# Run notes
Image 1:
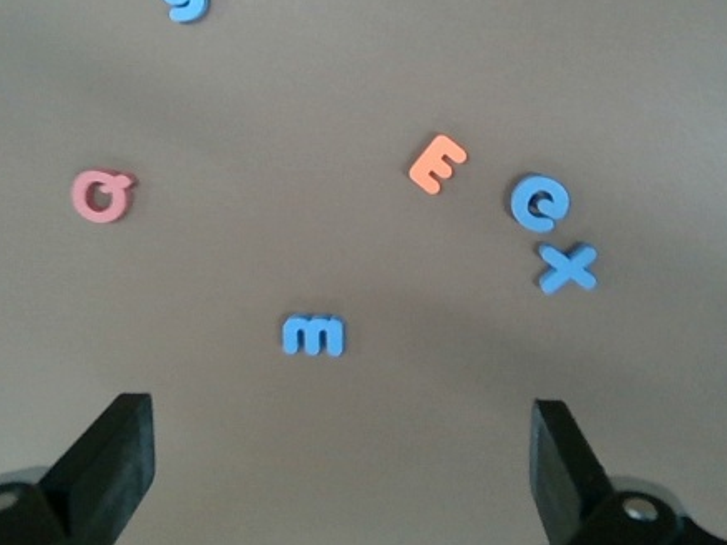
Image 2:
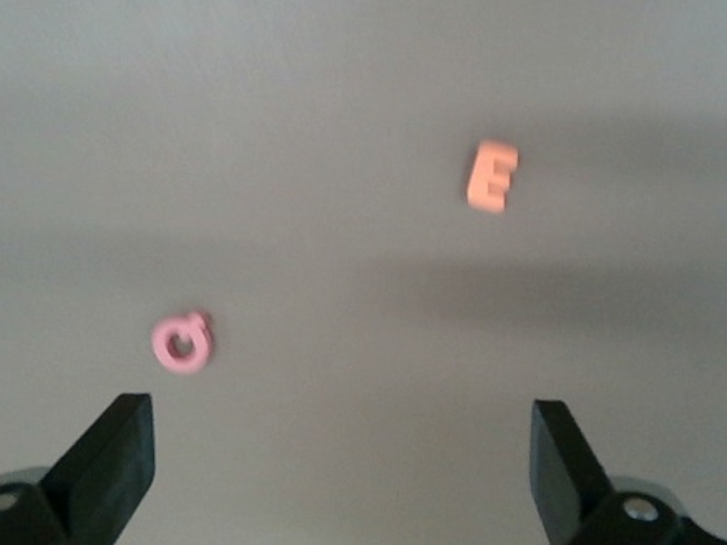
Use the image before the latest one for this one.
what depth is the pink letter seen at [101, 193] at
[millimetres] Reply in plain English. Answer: 391 millimeters or so.
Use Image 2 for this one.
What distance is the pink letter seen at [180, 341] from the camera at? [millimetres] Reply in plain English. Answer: That's 378 millimeters.
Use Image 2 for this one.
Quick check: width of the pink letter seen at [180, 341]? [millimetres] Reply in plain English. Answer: Approximately 36 millimeters.
